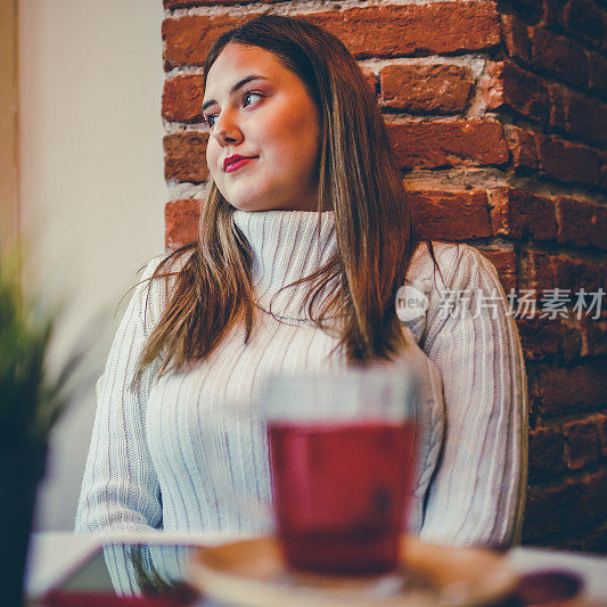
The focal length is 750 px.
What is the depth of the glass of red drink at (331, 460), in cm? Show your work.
Edge pixels: (340, 371), (340, 576)
Real size ≈ 10.5 cm
Size in the image = 576 - 371 = 205 px
Depth = focal length × real size / size in the image = 750 × 10.5 / 205 = 38.4 cm
